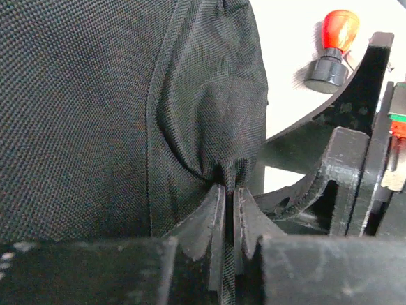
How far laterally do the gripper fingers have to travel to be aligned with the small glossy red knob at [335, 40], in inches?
4.1 to the right

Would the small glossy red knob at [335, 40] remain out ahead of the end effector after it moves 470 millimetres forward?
No.

